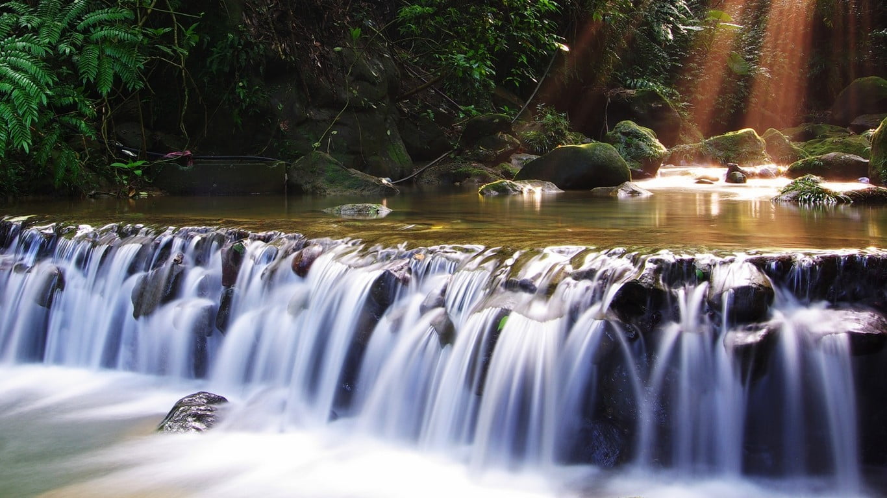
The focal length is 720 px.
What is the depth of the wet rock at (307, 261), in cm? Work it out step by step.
Edges: (320, 245), (298, 276)
Real size ≈ 25.6 cm
Size in the image = √((320 - 298)² + (276 - 245)²) = 38 px
Distance from the camera = focal length · real size / size in the image = 720 · 25.6 / 38 = 485.1 cm
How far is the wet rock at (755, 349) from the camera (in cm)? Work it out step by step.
Edges: (751, 324), (751, 383)
Real size ≈ 27.4 cm
Size in the image = 383 - 324 = 59 px
Distance from the camera = focal length · real size / size in the image = 720 · 27.4 / 59 = 334.4 cm
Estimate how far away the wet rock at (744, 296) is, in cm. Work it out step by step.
Edges: (707, 293), (773, 293)
Real size ≈ 31.5 cm
Size in the image = 773 - 707 = 66 px
Distance from the camera = focal length · real size / size in the image = 720 · 31.5 / 66 = 343.6 cm
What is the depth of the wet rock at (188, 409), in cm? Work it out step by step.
Edges: (156, 430), (228, 401)
Real size ≈ 43.3 cm
Size in the image = √((228 - 156)² + (430 - 401)²) = 78 px
Distance from the camera = focal length · real size / size in the image = 720 · 43.3 / 78 = 399.7 cm
